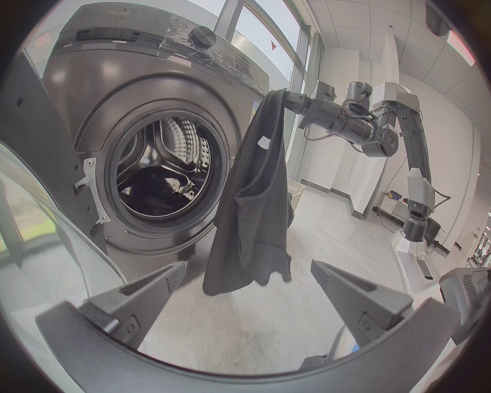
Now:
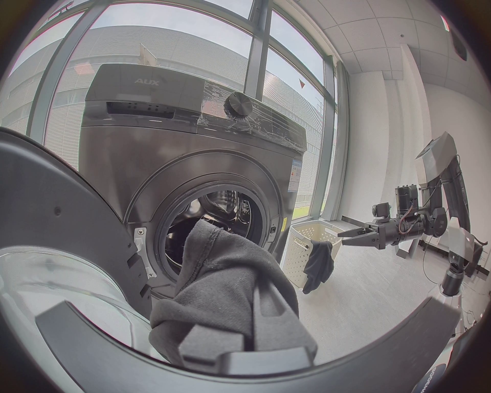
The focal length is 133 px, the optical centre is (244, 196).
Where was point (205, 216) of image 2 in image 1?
[163, 166]
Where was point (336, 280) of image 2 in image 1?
[297, 232]
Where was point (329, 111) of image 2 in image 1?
[297, 77]
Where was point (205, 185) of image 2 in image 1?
[161, 109]
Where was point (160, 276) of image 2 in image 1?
[115, 221]
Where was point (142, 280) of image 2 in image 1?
[92, 216]
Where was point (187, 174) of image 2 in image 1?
[143, 96]
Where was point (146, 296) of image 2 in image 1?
[99, 239]
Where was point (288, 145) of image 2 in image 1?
[250, 85]
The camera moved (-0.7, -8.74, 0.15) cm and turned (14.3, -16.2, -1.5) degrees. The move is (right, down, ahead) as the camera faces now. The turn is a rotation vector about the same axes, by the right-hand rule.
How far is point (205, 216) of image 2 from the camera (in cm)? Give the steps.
Same point in image 1: (163, 166)
Lens distortion: too large to triangulate
Estimated depth ~ 59.6 cm
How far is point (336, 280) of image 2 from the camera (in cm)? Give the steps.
Same point in image 1: (297, 232)
Lens distortion: too large to triangulate
Estimated depth ~ 73.0 cm
